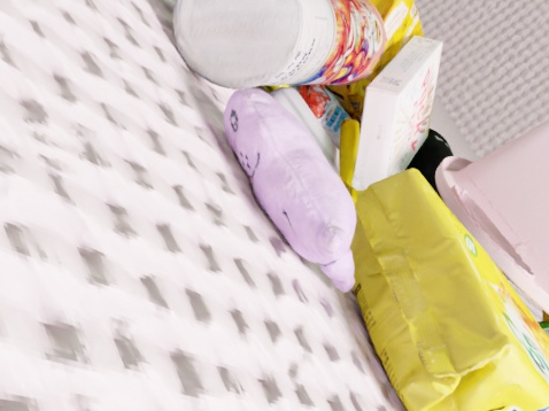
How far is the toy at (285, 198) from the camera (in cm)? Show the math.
Edges: (229, 98), (355, 282)
Real span ≈ 10.8 cm
Span in pixels = √((355 − 229)² + (282 − 98)²) = 223 px
Focal length ≈ 1050 px
Distance from the camera = focal length × real span / span in pixels = 1050 × 10.8 / 223 = 50.9 cm
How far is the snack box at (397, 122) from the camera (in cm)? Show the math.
Edges: (407, 42), (384, 179)
Real span ≈ 10.6 cm
Span in pixels = √((407 − 384)² + (179 − 42)²) = 139 px
Distance from the camera = focal length × real span / span in pixels = 1050 × 10.6 / 139 = 80.1 cm
